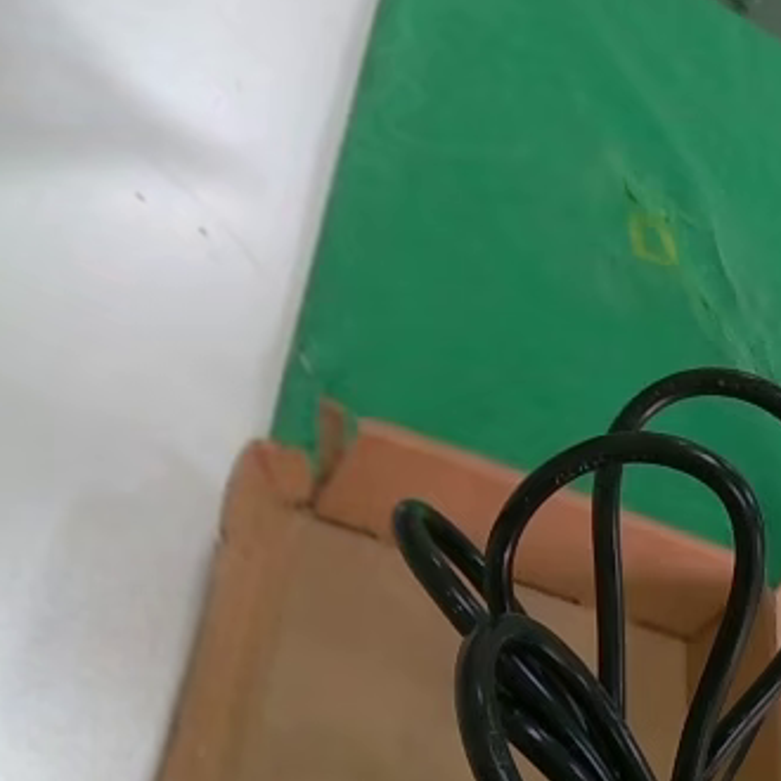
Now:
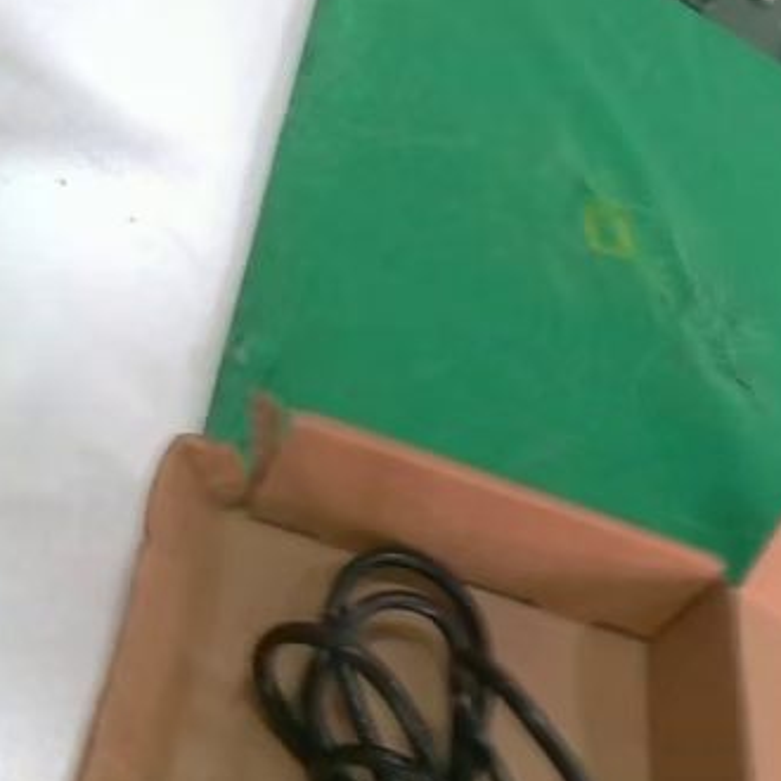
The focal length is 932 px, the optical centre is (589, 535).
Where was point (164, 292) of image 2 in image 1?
[234, 301]
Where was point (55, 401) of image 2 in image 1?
[135, 405]
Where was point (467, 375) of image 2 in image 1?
[518, 380]
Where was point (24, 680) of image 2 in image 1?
[110, 667]
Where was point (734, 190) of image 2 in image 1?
[778, 196]
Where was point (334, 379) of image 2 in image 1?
[393, 385]
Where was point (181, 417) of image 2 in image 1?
[251, 422]
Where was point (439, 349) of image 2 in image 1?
[491, 355]
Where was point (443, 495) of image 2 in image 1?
[497, 499]
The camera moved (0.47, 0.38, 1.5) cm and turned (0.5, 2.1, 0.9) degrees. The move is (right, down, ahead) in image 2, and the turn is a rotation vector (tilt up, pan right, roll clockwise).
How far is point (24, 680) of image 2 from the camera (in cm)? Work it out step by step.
Match in image 1: (110, 667)
Lens distortion: small
With the camera's turn undone = (110, 667) rotated by (-0.5, -2.1, -0.9) degrees = (68, 686)
Shift in x = 68 - 24 = 44 px
Pixels from centre = 68 - 589 = -521 px
Depth = (focal length * move right - pixels from centre * move ahead) / shift = (932 * 0.47 - (-521) * 1.5) / 44 = (438.04 - (-781.5)) / 44 = 1219.54 / 44 = 27.7 cm
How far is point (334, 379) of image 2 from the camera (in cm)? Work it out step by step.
Match in image 1: (393, 385)
Lens distortion: small
With the camera's turn undone = (393, 385) rotated by (-0.5, -2.1, -0.9) degrees = (355, 395)
Shift in x = 355 - 334 = 21 px
Pixels from centre = 355 - 589 = -234 px
Depth = (focal length * move right - pixels from centre * move ahead) / shift = (932 * 0.47 - (-234) * 1.5) / 21 = (438.04 - (-351)) / 21 = 789.04 / 21 = 37.6 cm
